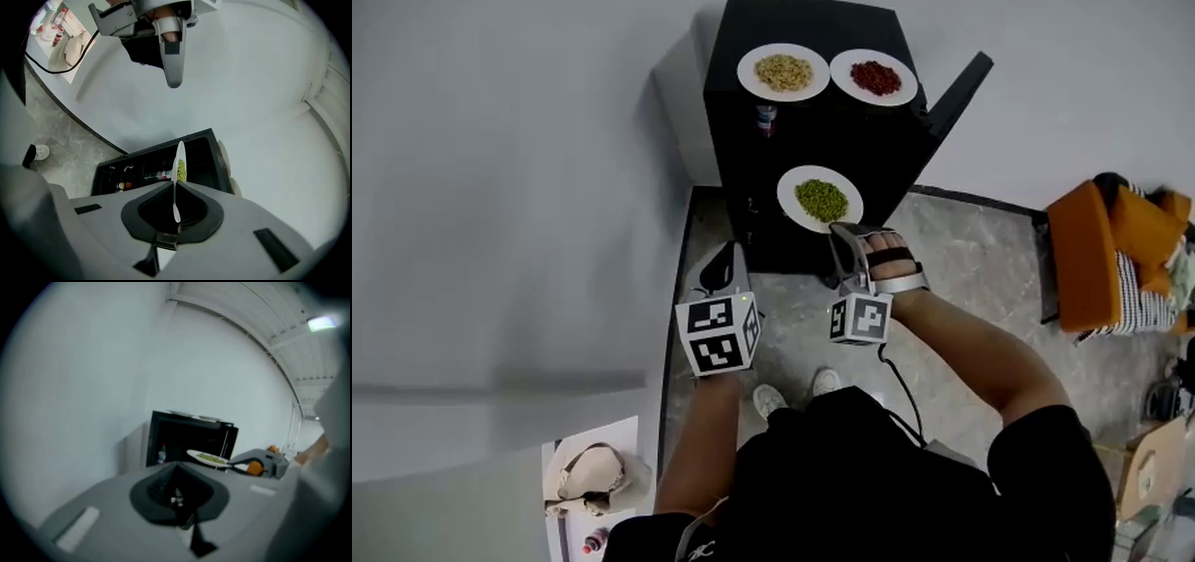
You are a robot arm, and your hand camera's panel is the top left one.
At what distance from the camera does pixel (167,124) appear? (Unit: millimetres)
It's about 677 millimetres away.
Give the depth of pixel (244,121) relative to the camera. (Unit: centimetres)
Estimated at 65.2 centimetres.
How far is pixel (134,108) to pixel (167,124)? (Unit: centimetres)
Best guess: 28.5 centimetres.
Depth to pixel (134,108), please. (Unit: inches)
21.2 inches, roughly.
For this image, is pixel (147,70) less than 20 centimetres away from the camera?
No
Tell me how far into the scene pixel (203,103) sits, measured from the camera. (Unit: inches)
Its depth is about 21.2 inches.
